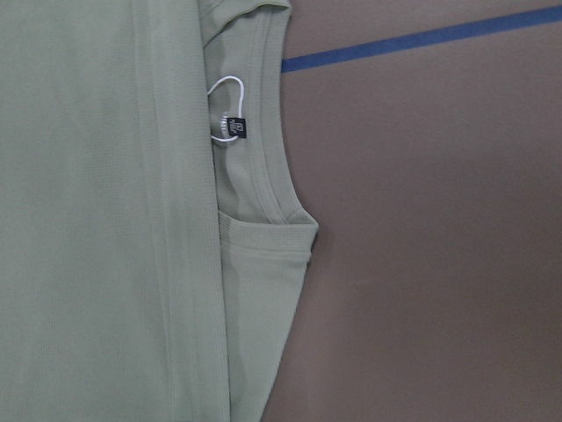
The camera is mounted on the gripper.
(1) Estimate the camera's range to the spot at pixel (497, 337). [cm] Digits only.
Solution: 25.1
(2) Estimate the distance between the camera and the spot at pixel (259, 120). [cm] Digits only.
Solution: 30.0
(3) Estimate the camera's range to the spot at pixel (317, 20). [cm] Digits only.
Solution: 29.8
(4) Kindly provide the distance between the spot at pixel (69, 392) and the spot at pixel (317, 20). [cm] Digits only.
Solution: 34.5
